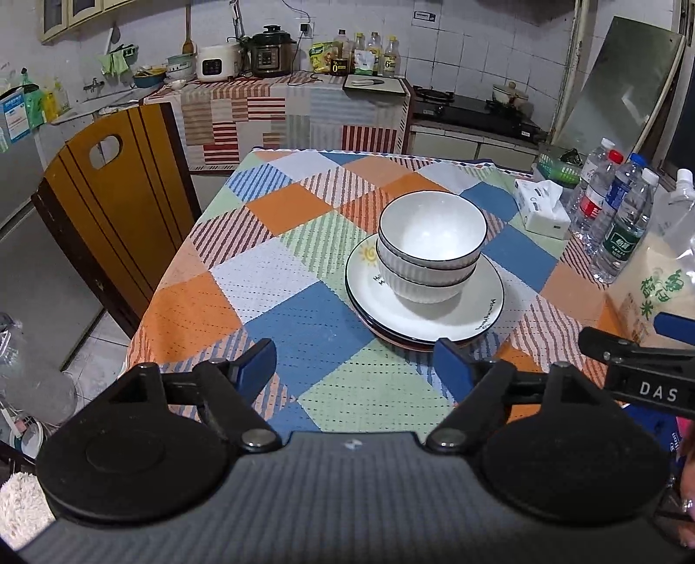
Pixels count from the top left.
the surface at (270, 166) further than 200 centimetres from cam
No.

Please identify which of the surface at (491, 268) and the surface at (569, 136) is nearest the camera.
The surface at (491, 268).

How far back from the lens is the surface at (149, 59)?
Roughly 143.6 centimetres.

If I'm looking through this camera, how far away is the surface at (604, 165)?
Roughly 47.5 centimetres.

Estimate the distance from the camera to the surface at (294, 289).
Roughly 43.9 centimetres.

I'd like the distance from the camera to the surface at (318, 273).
Roughly 46.5 centimetres.

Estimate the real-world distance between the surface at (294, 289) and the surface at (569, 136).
Roughly 129.4 centimetres.

